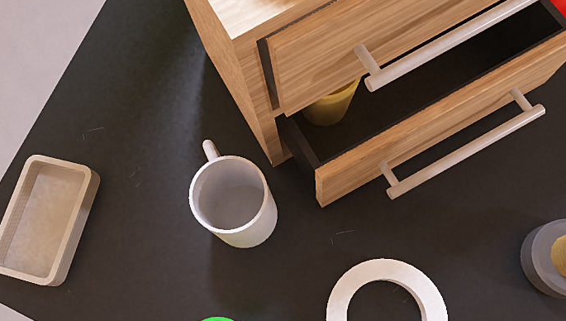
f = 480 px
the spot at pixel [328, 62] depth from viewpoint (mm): 357
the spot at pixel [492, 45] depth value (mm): 547
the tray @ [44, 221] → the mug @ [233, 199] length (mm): 219
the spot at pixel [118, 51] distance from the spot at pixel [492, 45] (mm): 443
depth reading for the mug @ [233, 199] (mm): 530
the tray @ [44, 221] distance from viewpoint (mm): 540
